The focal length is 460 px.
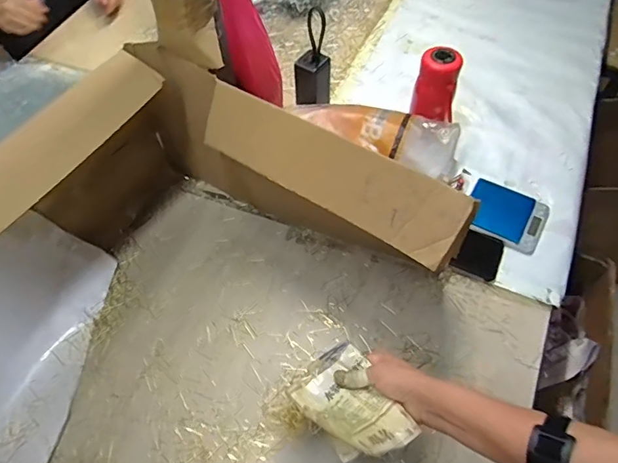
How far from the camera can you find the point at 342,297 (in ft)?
2.34

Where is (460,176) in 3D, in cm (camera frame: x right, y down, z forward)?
(26.6, -9.5, 81.4)

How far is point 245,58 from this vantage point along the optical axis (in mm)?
701

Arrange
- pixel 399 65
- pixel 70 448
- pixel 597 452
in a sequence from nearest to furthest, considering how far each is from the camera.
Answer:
pixel 597 452, pixel 70 448, pixel 399 65

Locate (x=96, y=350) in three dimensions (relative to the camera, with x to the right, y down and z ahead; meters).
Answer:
(-0.324, 0.181, 0.674)

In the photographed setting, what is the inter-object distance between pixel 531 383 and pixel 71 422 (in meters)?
0.64

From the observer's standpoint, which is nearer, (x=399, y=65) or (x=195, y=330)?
(x=195, y=330)

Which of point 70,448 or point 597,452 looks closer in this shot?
point 597,452

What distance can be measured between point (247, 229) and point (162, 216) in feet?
0.53

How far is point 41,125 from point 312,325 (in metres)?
0.46

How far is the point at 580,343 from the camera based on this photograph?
3.528ft

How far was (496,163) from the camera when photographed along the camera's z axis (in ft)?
2.81

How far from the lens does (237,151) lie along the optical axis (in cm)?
61.0

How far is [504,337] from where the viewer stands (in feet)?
2.19

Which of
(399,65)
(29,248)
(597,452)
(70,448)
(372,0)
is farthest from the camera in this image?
(372,0)

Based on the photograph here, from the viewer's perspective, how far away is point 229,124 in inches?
23.81

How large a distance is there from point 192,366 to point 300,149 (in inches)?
13.80

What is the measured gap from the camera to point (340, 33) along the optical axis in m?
1.11

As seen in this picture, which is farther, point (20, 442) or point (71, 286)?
point (71, 286)

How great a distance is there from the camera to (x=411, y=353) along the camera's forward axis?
0.66 m

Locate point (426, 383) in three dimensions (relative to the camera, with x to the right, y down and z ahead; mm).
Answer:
(130, 169, 505)

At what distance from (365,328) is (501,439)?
259 millimetres

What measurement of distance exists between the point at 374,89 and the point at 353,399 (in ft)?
2.32
